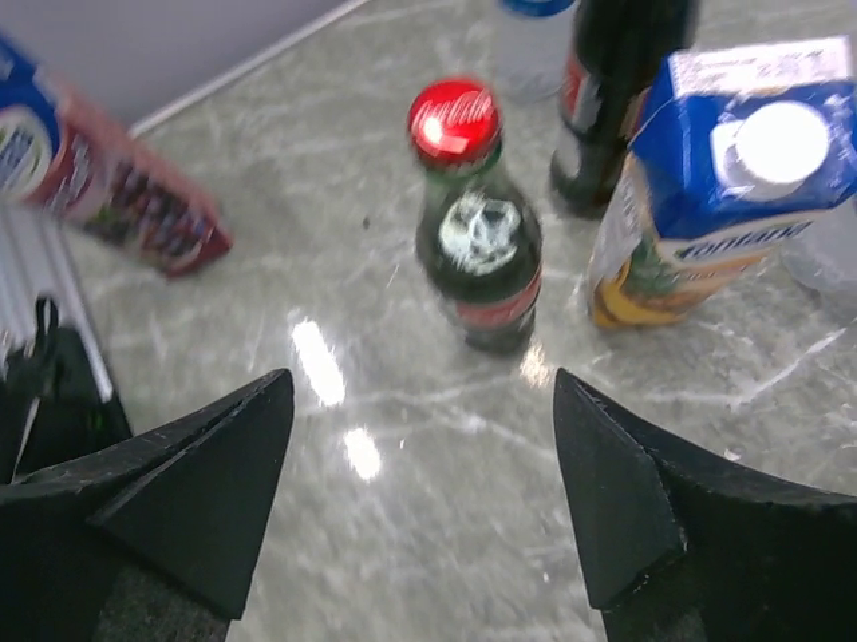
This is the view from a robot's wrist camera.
Suppose the image were accidentally flipped horizontally. Would the red cap at (453, 119) then show up to the left or right of the Coca-Cola bottle at (623, 39)?
right

If a lamp at the camera lit two equally pale objects, which would get less light, the red cap at (453, 119) or the dark red-capped cola bottle at (480, 230)?
the dark red-capped cola bottle

If this photo were flipped vertically, top to bottom, would the red cap at (453, 119) be on the left or right side of the Coca-Cola bottle at (623, 39)?
left

If every pixel's y were replaced by height minus y, which side would the juice carton at (72, 166) land on, left or right?
left

After mirroring the image top-to-bottom, which would appear higher, the dark red-capped cola bottle at (480, 230) or the red cap at (453, 119)?
the dark red-capped cola bottle

